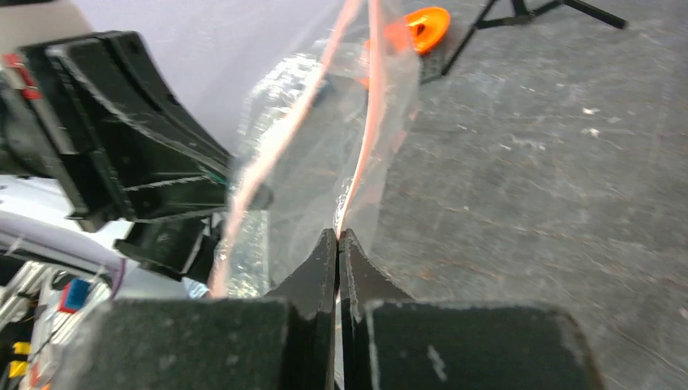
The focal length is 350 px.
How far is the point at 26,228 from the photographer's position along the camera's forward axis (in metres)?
0.61

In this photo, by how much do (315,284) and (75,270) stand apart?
800 mm

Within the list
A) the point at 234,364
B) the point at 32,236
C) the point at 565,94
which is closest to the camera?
the point at 234,364

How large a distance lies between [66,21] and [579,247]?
36.8 centimetres

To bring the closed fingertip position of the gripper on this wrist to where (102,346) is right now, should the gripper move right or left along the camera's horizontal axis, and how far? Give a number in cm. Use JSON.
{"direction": "left", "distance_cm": 2.0}

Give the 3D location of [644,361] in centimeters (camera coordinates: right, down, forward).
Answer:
(19.3, 10.5, 22.2)

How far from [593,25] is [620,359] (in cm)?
32.6

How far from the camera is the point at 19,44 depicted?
0.541 feet

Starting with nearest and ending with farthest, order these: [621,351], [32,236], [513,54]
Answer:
[621,351], [513,54], [32,236]

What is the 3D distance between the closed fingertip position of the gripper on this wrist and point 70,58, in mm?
147

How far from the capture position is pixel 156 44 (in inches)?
23.98

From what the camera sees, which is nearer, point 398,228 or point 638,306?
point 638,306

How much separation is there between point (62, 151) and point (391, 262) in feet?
0.94

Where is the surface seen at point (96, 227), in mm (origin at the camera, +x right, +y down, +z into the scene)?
(-138, 17, 195)

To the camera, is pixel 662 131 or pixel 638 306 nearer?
pixel 638 306

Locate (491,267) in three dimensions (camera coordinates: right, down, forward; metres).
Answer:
(0.130, 0.062, 0.305)

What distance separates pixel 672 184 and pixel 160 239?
0.49m

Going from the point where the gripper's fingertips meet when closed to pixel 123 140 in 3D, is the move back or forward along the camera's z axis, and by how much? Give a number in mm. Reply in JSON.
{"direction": "forward", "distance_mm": 43}

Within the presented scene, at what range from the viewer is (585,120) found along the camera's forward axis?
0.32 metres

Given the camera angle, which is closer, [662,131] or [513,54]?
[662,131]

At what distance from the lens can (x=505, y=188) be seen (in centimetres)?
33.3

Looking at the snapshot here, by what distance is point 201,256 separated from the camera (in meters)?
0.46

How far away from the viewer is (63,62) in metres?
0.16

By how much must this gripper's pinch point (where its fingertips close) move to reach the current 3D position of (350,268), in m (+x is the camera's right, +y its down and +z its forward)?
(0.004, 0.003, -0.051)

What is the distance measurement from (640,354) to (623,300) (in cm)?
3.5

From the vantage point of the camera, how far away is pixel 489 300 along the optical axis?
11.53 inches

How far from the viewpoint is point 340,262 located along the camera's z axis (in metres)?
0.11
